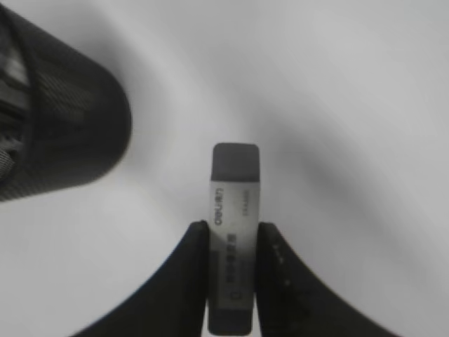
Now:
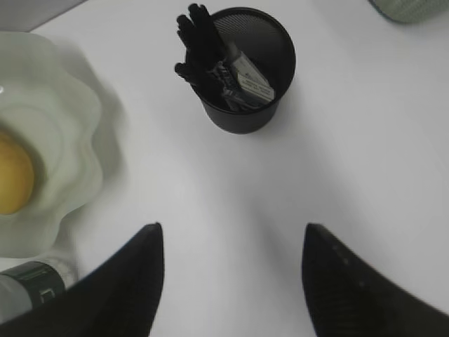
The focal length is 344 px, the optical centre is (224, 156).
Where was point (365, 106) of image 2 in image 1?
[274, 99]
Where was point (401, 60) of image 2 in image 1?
[314, 12]
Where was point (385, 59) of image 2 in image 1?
[289, 16]
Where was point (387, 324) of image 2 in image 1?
on the gripper
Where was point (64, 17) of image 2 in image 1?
out of view
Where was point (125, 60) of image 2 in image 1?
out of view
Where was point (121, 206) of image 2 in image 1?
out of view
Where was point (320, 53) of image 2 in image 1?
[186, 31]
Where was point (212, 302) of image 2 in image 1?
out of view
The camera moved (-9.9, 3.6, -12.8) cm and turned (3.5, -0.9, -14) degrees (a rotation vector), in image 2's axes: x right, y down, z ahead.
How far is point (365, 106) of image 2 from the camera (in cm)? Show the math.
Same point in image 1: (274, 99)
Lens distortion: small
Corrected for the turn = (274, 99) rotated by (-3.5, 0.9, 14) degrees = (289, 134)
Shift in x = 289 − 365 = -76 px
Pixels from centre = 289 − 224 = 65 px
Depth = (focal length × move right − pixels from centre × move ahead) / shift = (344 × (-9.9) − 65 × (-12.8)) / (-76) = (-3405.6 − (-832)) / (-76) = -2573.6 / (-76) = 33.9 cm
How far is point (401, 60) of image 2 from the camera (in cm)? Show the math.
Same point in image 1: (314, 12)
Lens distortion: small
Corrected for the turn = (314, 12) rotated by (-3.5, 0.9, 14) degrees = (347, 61)
Shift in x = 347 − 401 = -54 px
Pixels from centre = 347 − 224 = 123 px
Depth = (focal length × move right − pixels from centre × move ahead) / shift = (344 × (-9.9) − 123 × (-12.8)) / (-54) = (-3405.6 − (-1574.4)) / (-54) = -1831.2 / (-54) = 33.9 cm
